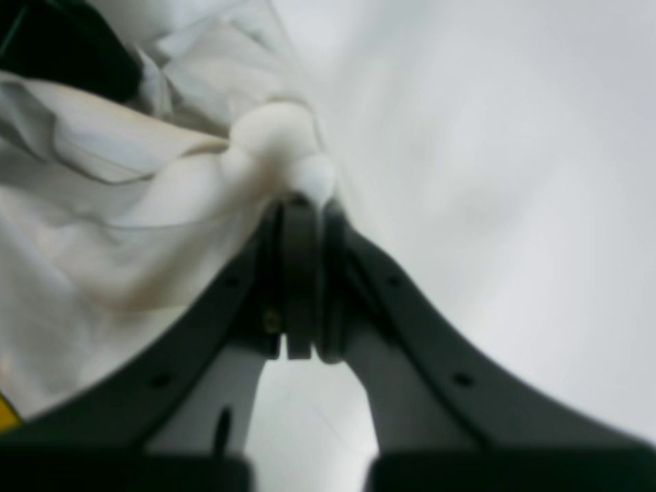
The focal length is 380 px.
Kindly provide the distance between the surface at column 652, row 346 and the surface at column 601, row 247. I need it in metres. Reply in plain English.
roughly 0.071 m
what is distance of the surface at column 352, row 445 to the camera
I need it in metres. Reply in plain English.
0.208 m, roughly.
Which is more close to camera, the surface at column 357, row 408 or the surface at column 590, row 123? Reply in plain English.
The closer one is the surface at column 357, row 408.
